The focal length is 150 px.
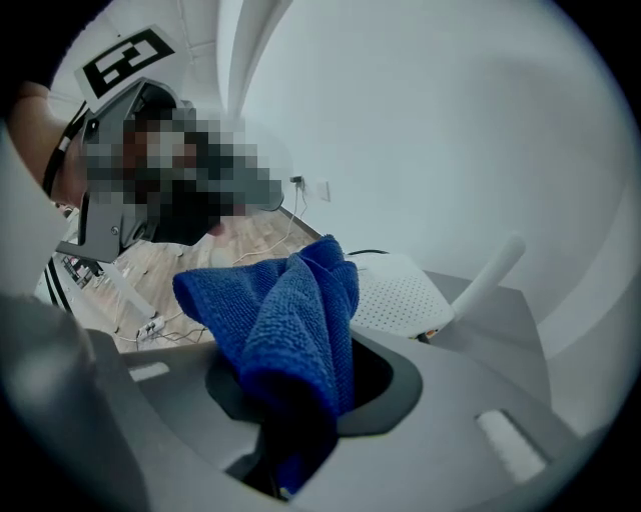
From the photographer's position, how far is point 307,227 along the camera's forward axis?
3.334 ft

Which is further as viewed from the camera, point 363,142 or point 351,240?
point 351,240

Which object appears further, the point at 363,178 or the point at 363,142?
the point at 363,178

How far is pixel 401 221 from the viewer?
0.385 meters

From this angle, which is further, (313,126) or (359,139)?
(313,126)

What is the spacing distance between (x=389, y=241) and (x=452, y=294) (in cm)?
29.6

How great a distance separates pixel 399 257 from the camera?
195 mm

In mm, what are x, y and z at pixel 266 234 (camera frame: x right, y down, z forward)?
(-431, -150, 1175)

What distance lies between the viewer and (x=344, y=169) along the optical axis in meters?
0.490

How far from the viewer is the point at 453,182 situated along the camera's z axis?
227 mm

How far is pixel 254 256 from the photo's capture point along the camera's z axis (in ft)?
3.118

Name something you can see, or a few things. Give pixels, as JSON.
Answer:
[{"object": "router", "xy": [396, 289]}, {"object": "cloth", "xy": [290, 310]}]

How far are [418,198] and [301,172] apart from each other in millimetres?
645

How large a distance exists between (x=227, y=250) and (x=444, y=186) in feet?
4.201

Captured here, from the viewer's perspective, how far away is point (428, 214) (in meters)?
0.307

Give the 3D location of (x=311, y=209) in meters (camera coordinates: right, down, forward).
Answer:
(-0.049, -0.252, 0.851)

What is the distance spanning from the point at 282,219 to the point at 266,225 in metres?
0.156

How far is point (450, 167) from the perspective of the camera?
0.218 metres
